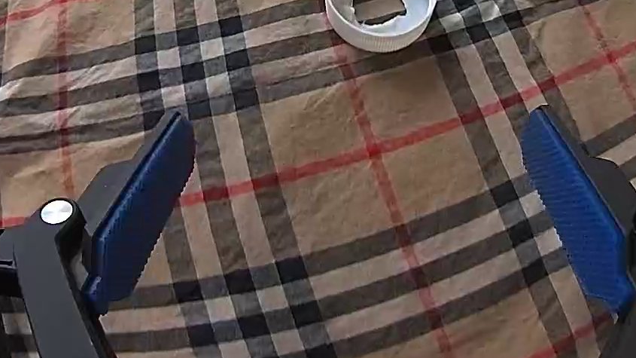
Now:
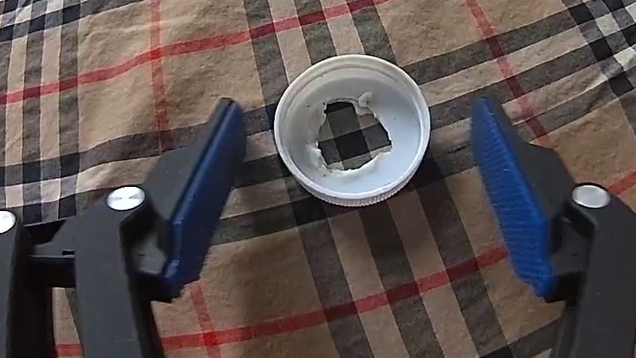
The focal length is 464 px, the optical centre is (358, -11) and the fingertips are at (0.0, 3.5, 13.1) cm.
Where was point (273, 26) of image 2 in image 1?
out of view
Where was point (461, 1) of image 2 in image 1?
out of view
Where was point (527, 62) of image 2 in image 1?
[352, 17]
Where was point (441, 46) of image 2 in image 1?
out of view
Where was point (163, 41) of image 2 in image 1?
out of view
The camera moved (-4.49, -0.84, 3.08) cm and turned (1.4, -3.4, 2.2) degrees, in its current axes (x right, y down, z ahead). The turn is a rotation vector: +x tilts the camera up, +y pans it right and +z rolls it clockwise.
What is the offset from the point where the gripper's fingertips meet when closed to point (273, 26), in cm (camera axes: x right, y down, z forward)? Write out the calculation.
Same point in image 1: out of view, so can't triangulate
Estimated depth ≈ 14.3 cm
Right of the camera = (x - centre x) × depth / focal length = (273 - 358) × 14.3 / 464 = -2.6 cm
Down from the camera = (y - centre y) × depth / focal length = (26 - (-11)) × 14.3 / 464 = 1.1 cm
From the fingertips = (right, down, depth) - fingertips = (-2.6, 1.1, 14.3) - (0.0, 3.5, 13.1) = (-2.6, -2.4, 1.2) cm
Between the fingers? no
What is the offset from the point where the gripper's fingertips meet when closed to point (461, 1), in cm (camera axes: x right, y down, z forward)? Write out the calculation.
Same point in image 1: out of view, so can't triangulate
Estimated depth ≈ 14.9 cm
Right of the camera = (x - centre x) × depth / focal length = (461 - 358) × 14.9 / 464 = 3.3 cm
Down from the camera = (y - centre y) × depth / focal length = (1 - (-11)) × 14.9 / 464 = 0.4 cm
From the fingertips = (right, down, depth) - fingertips = (3.3, 0.4, 14.9) - (0.0, 3.5, 13.1) = (3.3, -3.1, 1.8) cm
Between the fingers? no
